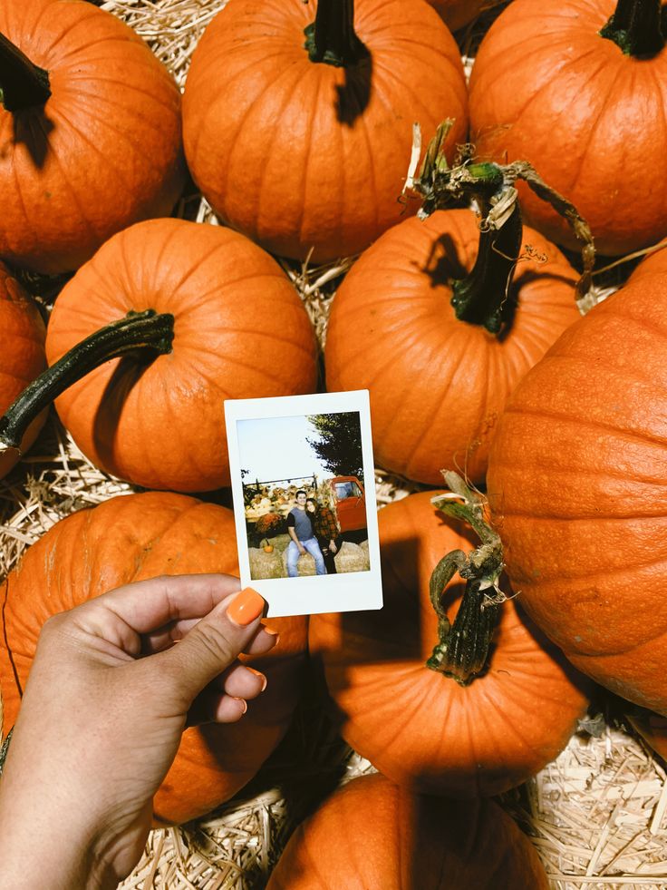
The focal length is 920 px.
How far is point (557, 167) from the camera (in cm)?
43.4
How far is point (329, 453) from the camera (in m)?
0.359
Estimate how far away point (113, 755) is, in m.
0.311
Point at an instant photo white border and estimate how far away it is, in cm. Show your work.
Position in the image: (308, 585)
Edges: (290, 396), (324, 611)
Apparent size = √((324 − 290)² + (611 − 396)²) = 218 px
Physical size ≈ 8.5 cm
Distance from the camera = focal length × physical size / apparent size = 920 × 8.5 / 218 = 35.9 cm
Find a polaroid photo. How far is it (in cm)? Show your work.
Position in the image: (306, 501)
Edges: (290, 396), (321, 611)
Apparent size = √((321 − 290)² + (611 − 396)²) = 217 px
Physical size ≈ 8.5 cm
Distance from the camera = focal length × physical size / apparent size = 920 × 8.5 / 217 = 36.0 cm
